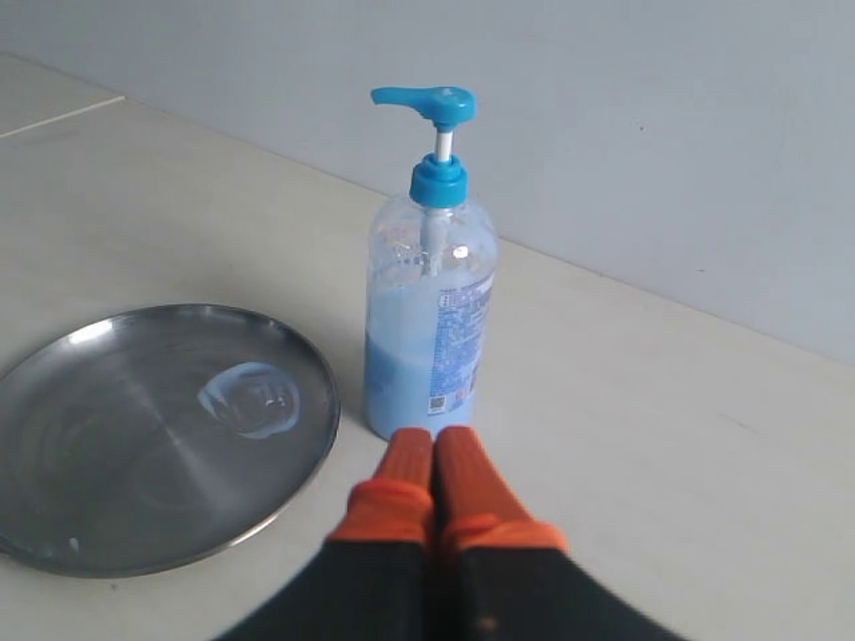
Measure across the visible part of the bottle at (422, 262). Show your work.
Physical size ≈ 8.3 cm
Edges: (368, 261), (494, 265)
Size in the image = sqrt((494 - 368)^2 + (265 - 261)^2) = 126 px
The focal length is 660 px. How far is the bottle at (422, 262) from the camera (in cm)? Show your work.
Distance from the camera = focal length * physical size / size in the image = 660 * 8.3 / 126 = 43.5 cm
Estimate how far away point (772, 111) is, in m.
0.540
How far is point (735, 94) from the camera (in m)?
0.548
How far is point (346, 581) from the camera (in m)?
0.072
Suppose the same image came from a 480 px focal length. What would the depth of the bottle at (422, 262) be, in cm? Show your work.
Distance from the camera = focal length * physical size / size in the image = 480 * 8.3 / 126 = 31.6 cm
